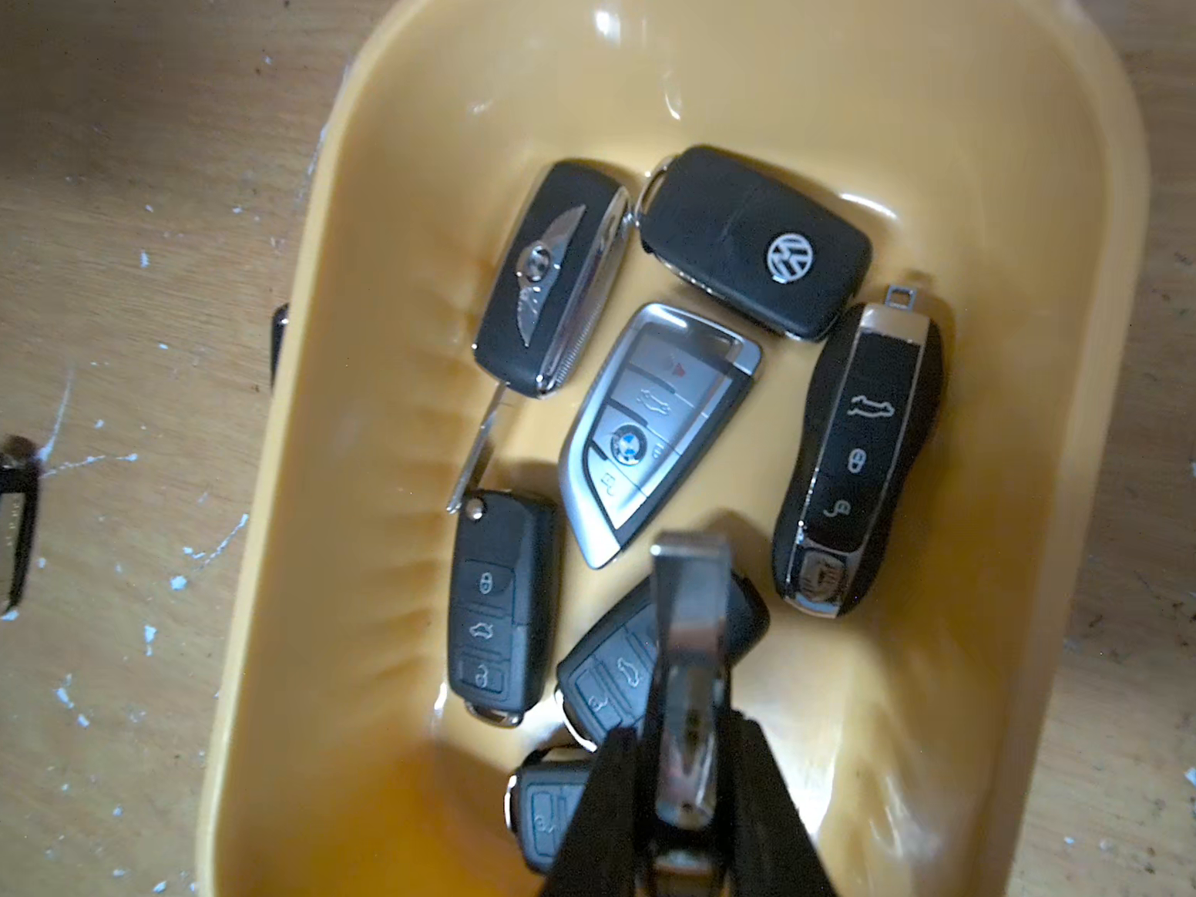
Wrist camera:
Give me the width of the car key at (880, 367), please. 27 mm.
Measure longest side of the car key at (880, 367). 84 mm.
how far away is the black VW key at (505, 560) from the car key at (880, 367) 118 mm.
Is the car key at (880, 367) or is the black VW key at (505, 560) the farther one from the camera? The black VW key.
